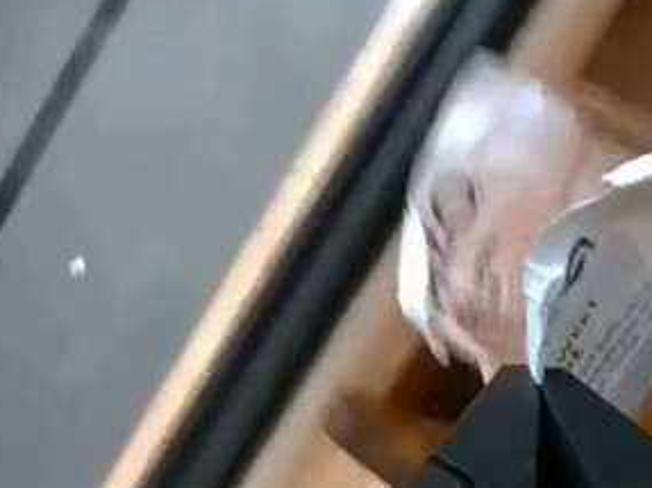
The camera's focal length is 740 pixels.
Comparing point (485,78) with point (630,466), the object at greater depth is point (485,78).
In camera coordinates, point (226,239) has a depth of 136.8 cm.
Of point (132,162) and point (407,114), the one farther from the camera is point (132,162).
Along the camera's viewing axis, point (641,486) is 6.3 cm out.
Point (644,309) is at a depth of 11.6 cm.
